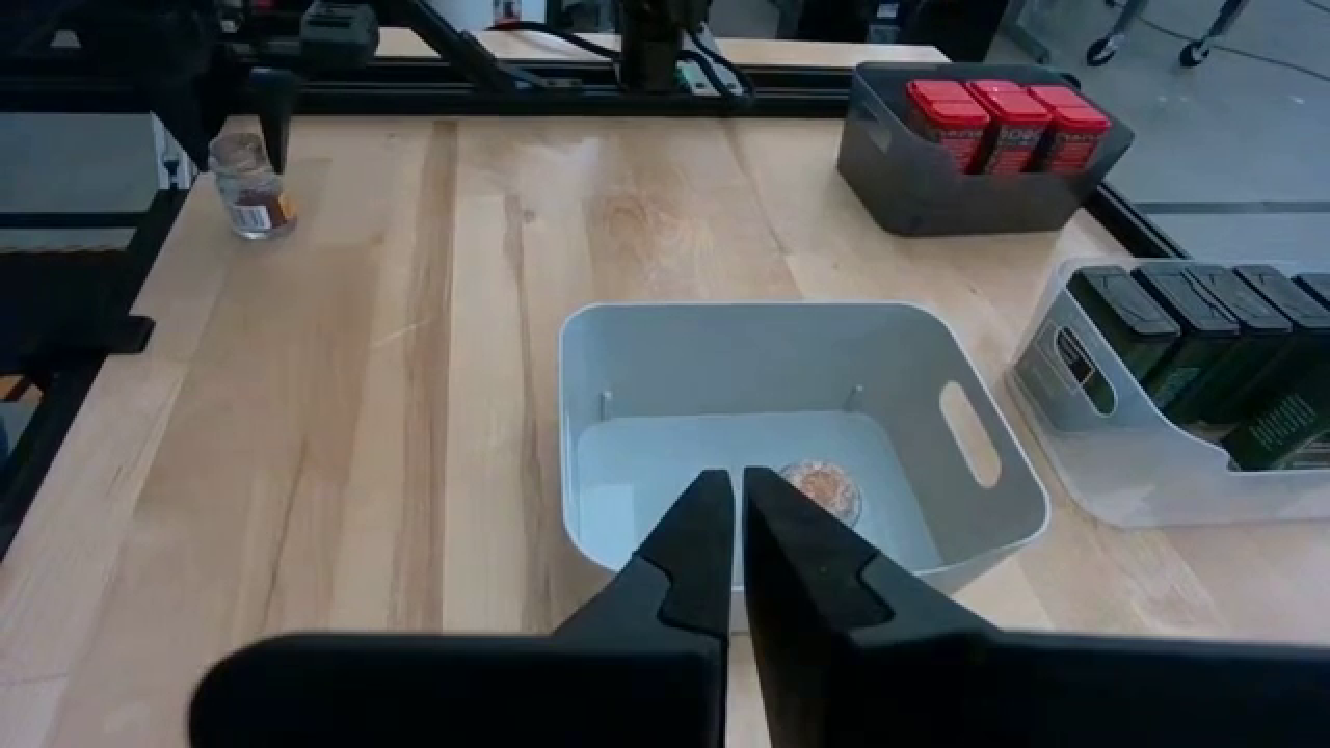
width of the jar near (256, 200) in scene = 37 mm.
the jar near (256, 200) max extent = 67 mm.
camera-to-jar near (256, 200) distance = 427 mm.
